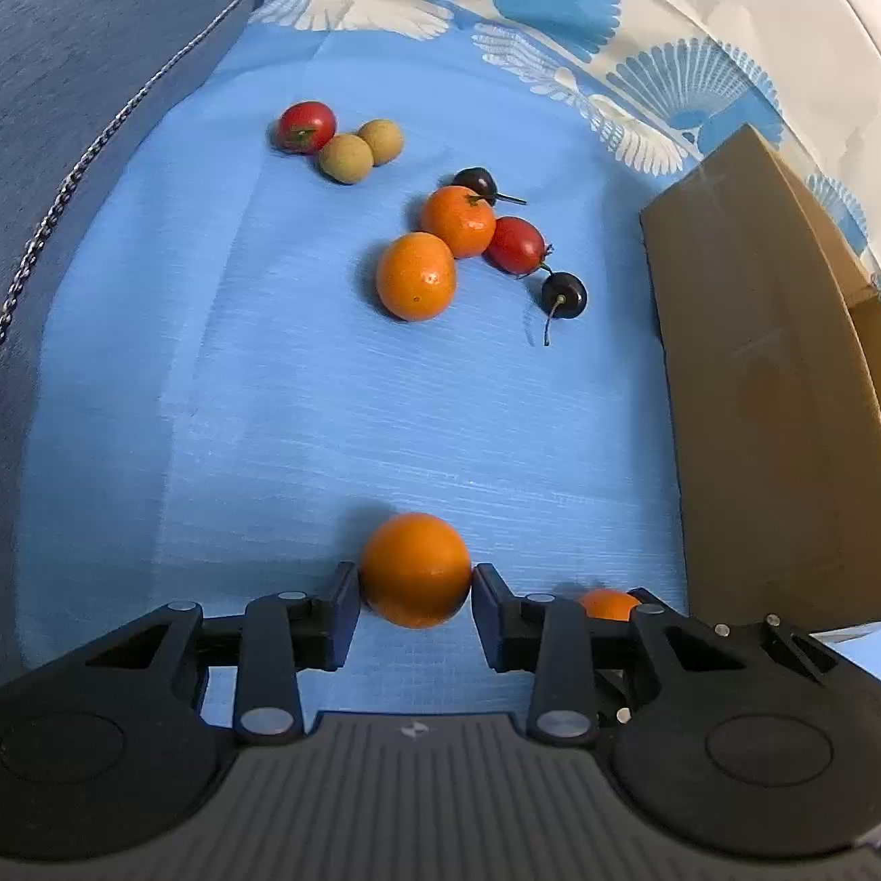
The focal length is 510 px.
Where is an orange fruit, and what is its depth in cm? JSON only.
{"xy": [415, 561], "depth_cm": 14.3}
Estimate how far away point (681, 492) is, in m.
0.276
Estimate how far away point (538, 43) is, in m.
0.382
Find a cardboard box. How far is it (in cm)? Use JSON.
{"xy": [814, 515], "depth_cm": 19.0}
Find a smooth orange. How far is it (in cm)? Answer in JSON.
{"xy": [415, 273], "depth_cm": 20.2}
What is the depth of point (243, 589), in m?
0.159
